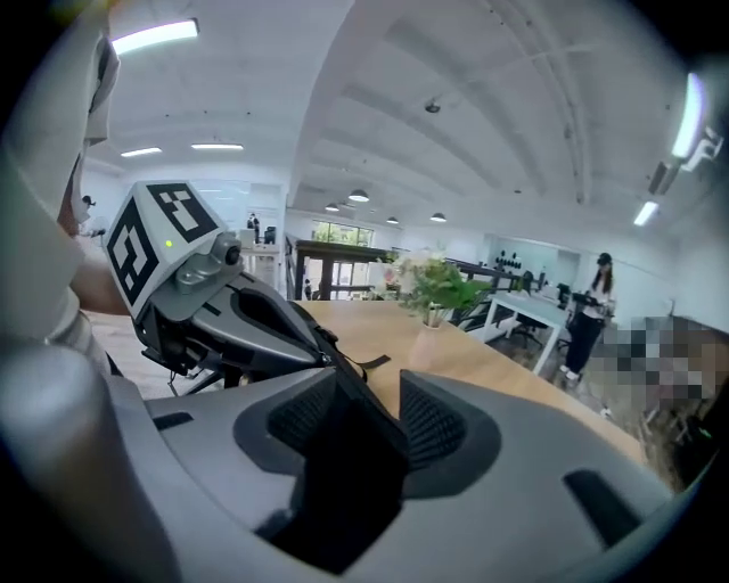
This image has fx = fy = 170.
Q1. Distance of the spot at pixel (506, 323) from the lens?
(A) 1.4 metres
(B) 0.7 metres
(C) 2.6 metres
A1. (C) 2.6 metres

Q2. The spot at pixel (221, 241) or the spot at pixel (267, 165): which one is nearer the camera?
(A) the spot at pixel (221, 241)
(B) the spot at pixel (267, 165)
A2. (A) the spot at pixel (221, 241)

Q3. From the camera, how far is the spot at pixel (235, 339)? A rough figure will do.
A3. 0.1 metres

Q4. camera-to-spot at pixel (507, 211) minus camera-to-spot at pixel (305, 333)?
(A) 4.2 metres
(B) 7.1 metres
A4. (A) 4.2 metres

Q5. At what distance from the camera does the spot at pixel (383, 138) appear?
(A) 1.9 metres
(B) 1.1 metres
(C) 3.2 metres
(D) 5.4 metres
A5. (C) 3.2 metres

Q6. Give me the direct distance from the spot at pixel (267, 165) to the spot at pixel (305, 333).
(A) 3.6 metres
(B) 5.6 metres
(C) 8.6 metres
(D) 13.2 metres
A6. (B) 5.6 metres

